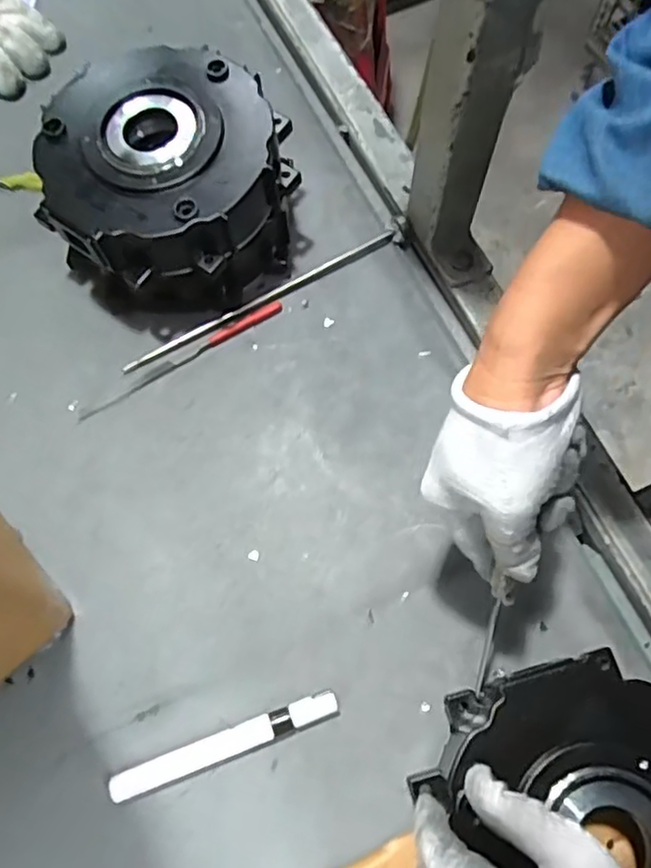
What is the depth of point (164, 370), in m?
0.503
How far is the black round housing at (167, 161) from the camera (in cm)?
49.6
